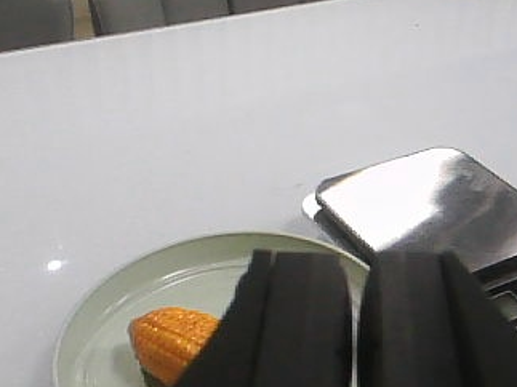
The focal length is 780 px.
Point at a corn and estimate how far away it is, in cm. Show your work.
Pixel: (170, 336)
Edges: (142, 368), (185, 309)
Size in pixels = √((185 − 142)² + (368 − 309)²) = 73 px
Physical size ≈ 3.8 cm
Distance from the camera = focal length × physical size / size in pixels = 780 × 3.8 / 73 = 40.6 cm
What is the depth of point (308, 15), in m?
1.008
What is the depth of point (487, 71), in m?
0.870
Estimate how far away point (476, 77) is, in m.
0.852
